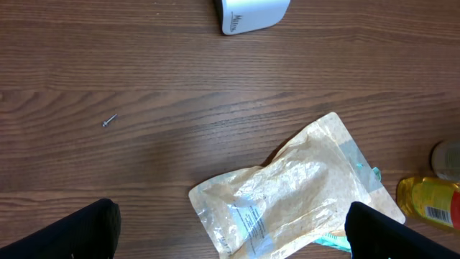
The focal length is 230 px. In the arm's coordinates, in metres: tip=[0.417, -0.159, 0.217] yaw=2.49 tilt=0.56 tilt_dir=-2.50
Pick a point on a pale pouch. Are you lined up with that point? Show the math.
Pale pouch: pixel (269, 208)
Where the gripper would land: (202, 168)
Offset right in the image ≈ 0.083 m
Offset up in the image ≈ -0.049 m
Image right, in the arm's axes = (cos(yaw), sin(yaw)) = (cos(2.49), sin(2.49)) = (-0.795, 0.606)
Image up, in the arm's axes = (-sin(yaw), cos(yaw)) = (-0.606, -0.795)
Move = offset right · image right + offset up · image up = 0.083 · (-0.795, 0.606) + (-0.049) · (-0.606, -0.795) = (-0.036, 0.089) m
Goal = tip + move = (0.417, -0.159) + (-0.036, 0.089) = (0.381, -0.070) m
Distance to move = √((-0.036)² + 0.089²) = 0.096 m
Lined up (within 0.02 m)? 0.096 ≥ 0.02, so no
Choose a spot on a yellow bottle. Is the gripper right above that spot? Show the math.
Yellow bottle: pixel (427, 195)
Where the gripper would land: (202, 168)
Offset right in the image ≈ 0.297 m
Offset up in the image ≈ -0.035 m
Image right, in the arm's axes = (cos(yaw), sin(yaw)) = (cos(2.49), sin(2.49)) = (-0.795, 0.606)
Image up, in the arm's axes = (-sin(yaw), cos(yaw)) = (-0.606, -0.795)
Move = offset right · image right + offset up · image up = 0.297 · (-0.795, 0.606) + (-0.035) · (-0.606, -0.795) = (-0.215, 0.208) m
Goal = tip + move = (0.417, -0.159) + (-0.215, 0.208) = (0.202, 0.049) m
Distance to move = √((-0.215)² + 0.208²) = 0.299 m
Lined up (within 0.02 m)? 0.299 ≥ 0.02, so no
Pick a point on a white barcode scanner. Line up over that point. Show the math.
White barcode scanner: pixel (246, 15)
Where the gripper would land: (202, 168)
Offset right in the image ≈ 0.050 m
Offset up in the image ≈ 0.192 m
Image right, in the arm's axes = (cos(yaw), sin(yaw)) = (cos(2.49), sin(2.49)) = (-0.795, 0.606)
Image up, in the arm's axes = (-sin(yaw), cos(yaw)) = (-0.606, -0.795)
Move = offset right · image right + offset up · image up = 0.050 · (-0.795, 0.606) + 0.192 · (-0.606, -0.795) = (-0.156, -0.122) m
Goal = tip + move = (0.417, -0.159) + (-0.156, -0.122) = (0.261, -0.281) m
Distance to move = √((-0.156)² + (-0.122)²) = 0.198 m
Lined up before the move (within 0.02 m)? 0.198 ≥ 0.02, so no
